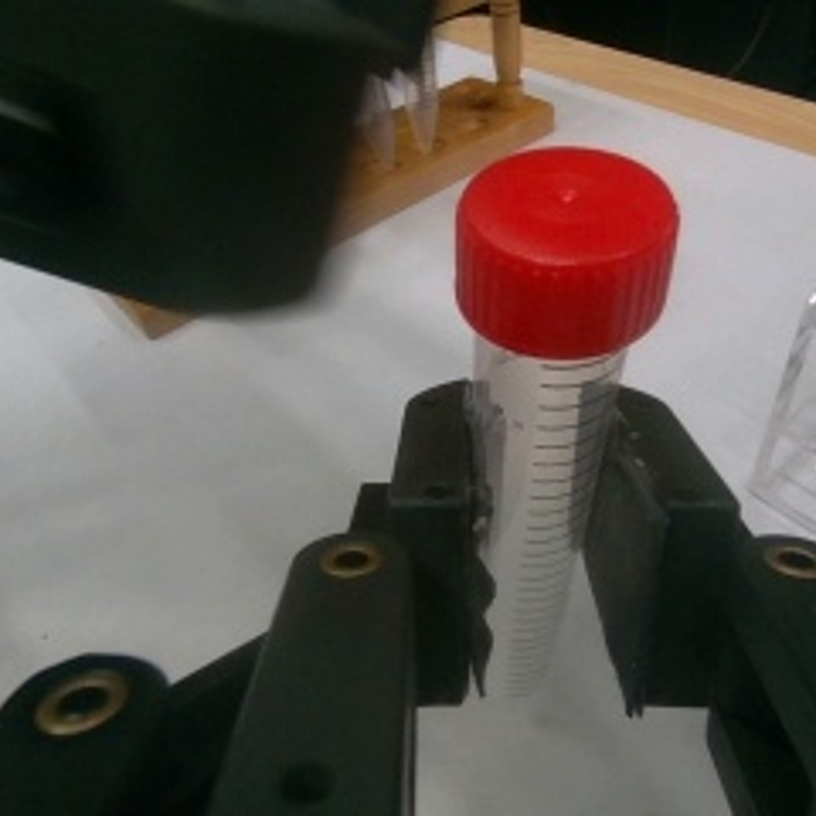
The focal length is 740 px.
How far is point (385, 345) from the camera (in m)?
0.29
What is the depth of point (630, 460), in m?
0.08
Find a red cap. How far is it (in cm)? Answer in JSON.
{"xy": [566, 209], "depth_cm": 5.6}
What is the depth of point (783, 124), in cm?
42.5
